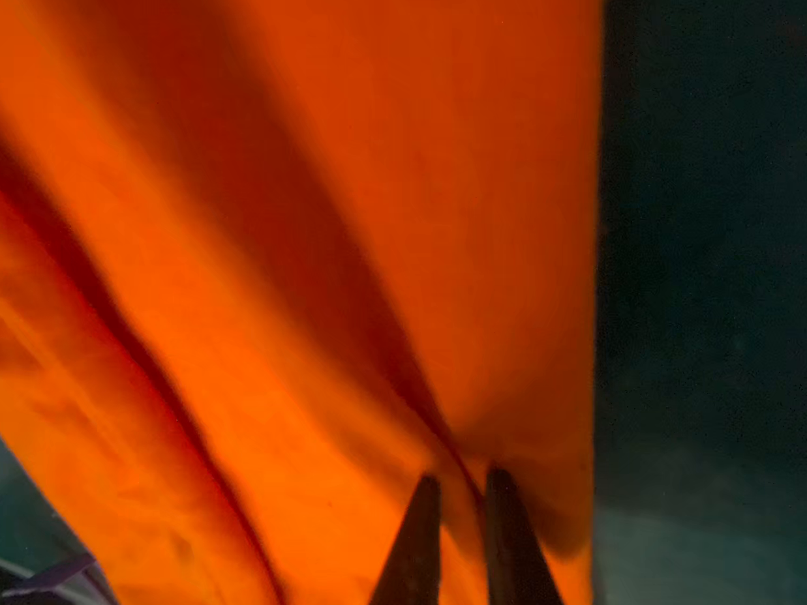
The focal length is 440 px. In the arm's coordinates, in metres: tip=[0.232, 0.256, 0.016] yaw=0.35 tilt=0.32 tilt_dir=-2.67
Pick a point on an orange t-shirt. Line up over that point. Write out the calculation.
Orange t-shirt: at (132, 57)
Going straight down, the gripper lands at: (454, 488)
Error right in the image ≈ -0.046 m
Error up in the image ≈ 0.084 m
Image right, in the arm's axes = (cos(yaw), sin(yaw)) = (cos(0.35), sin(0.35)) = (0.939, 0.343)
Image up, in the arm's axes = (-sin(yaw), cos(yaw)) = (-0.343, 0.939)
Move = error right × image right + error up × image up = -0.046 × (0.939, 0.343) + 0.084 × (-0.343, 0.939) = (-0.072, 0.063) m
New position = tip + move = (0.232, 0.256) + (-0.072, 0.063) = (0.160, 0.319) m
Length of the move = √((-0.072)² + 0.063²) = 0.096 m
Lined up to begin with (within 0.02 m)? 0.096 ≥ 0.02, so no
